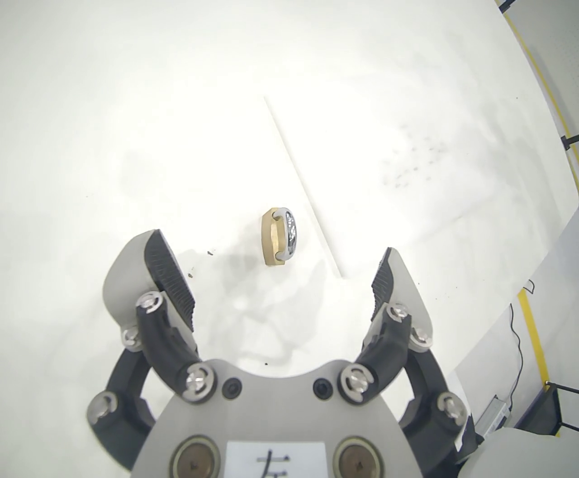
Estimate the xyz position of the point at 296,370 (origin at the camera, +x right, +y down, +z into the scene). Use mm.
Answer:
(14, 123, 199)

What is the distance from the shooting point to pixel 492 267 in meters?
0.290

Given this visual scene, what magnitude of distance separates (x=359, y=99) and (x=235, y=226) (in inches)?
8.05

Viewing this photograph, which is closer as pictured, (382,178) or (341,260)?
(341,260)

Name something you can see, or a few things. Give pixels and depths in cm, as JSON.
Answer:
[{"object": "lock", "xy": [277, 236], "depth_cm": 17.3}]

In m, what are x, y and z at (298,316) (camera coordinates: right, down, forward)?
(0.016, 0.072, 0.202)

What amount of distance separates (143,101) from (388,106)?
0.861 feet

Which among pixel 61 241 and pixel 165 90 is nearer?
pixel 61 241

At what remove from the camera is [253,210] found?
19.7cm

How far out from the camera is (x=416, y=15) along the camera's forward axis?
0.293 meters

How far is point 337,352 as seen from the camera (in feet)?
0.693

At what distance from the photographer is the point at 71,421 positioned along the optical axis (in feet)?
0.477

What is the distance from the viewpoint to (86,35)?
16.7 cm

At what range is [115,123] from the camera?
0.170 metres

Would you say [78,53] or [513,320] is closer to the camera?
[78,53]

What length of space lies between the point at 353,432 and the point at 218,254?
157 millimetres

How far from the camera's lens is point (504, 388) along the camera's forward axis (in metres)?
1.183

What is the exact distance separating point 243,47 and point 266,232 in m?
0.190
